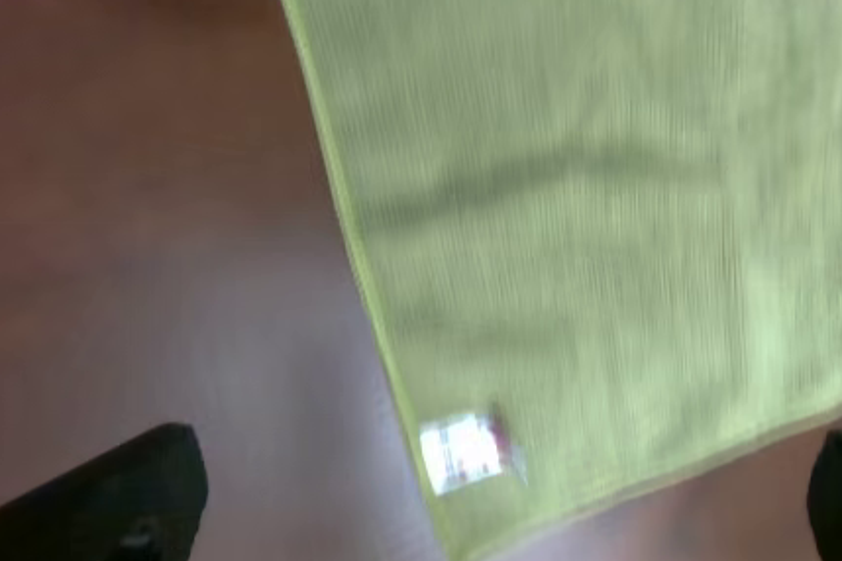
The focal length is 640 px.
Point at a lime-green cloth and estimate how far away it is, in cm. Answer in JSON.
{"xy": [678, 87], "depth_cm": 22.9}
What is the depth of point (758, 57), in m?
0.23
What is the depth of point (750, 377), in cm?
27.5
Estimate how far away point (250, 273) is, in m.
0.21
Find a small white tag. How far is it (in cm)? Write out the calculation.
Position in the image: (460, 440)
Edge pixels: (424, 461), (501, 439)
Size in the image = sqrt((501 - 424)**2 + (461 - 439)**2) = 80 px
Physical size ~ 3.1 cm
Depth = focal length * physical size / size in the image = 640 * 3.1 / 80 = 24.8 cm
